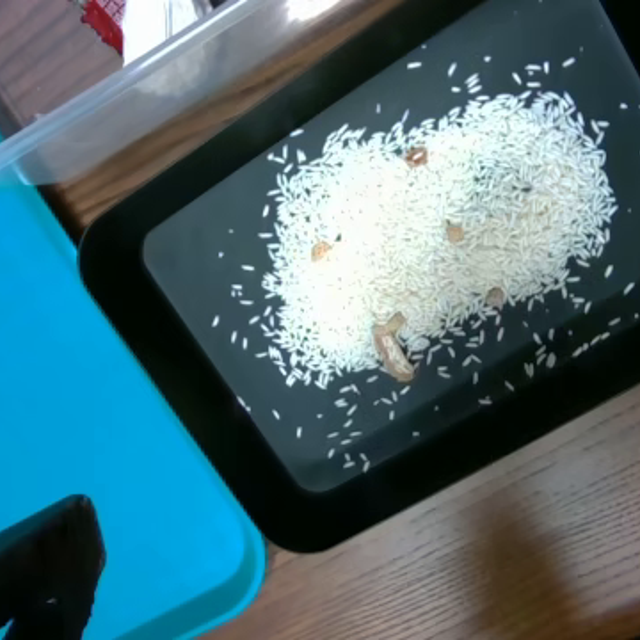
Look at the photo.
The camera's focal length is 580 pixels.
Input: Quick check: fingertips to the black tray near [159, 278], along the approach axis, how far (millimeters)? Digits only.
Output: 206
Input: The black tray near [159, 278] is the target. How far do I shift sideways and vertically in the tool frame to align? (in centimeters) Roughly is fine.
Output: left by 11, down by 3
